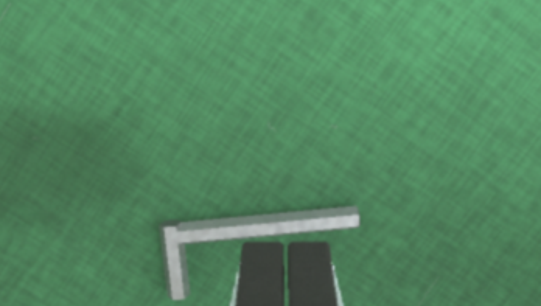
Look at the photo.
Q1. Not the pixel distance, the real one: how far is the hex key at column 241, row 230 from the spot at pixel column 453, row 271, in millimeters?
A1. 68 millimeters

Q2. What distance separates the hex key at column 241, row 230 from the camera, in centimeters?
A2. 22.9 centimeters

